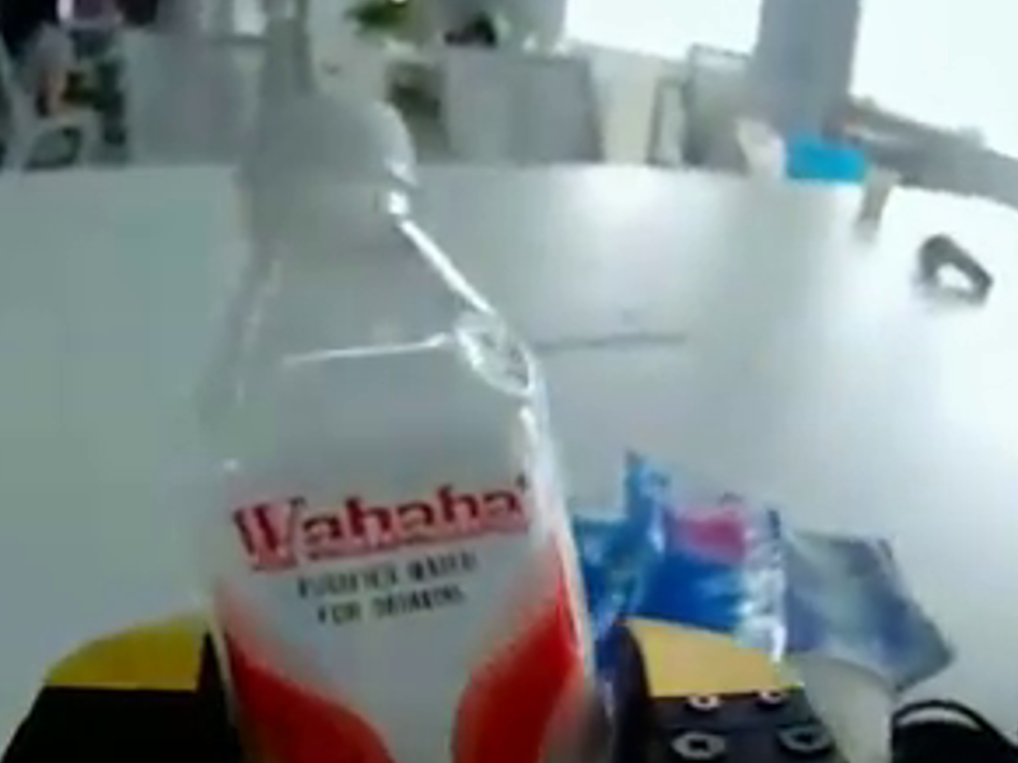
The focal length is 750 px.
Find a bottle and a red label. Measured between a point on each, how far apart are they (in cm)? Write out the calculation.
Bottle: at (397, 589), depth ≈ 8.5 cm
Red label: at (288, 533), depth ≈ 8.7 cm
Difference in the image plane ≈ 1.5 cm
Depth difference = 8.7 - 8.5 = 0.2 cm
Distance = √(difference in the image plane² + depth difference²) = √(1.5² + 0.2²) = 1.5 cm
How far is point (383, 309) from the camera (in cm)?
10.8
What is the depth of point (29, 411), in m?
0.41
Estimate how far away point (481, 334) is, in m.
0.11
